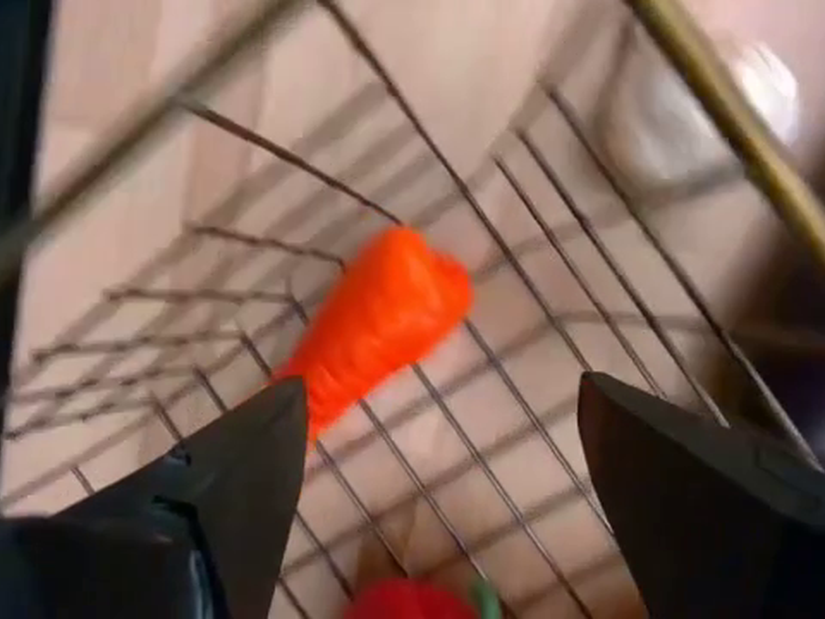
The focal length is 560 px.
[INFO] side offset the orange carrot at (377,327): 1.3 centimeters left.
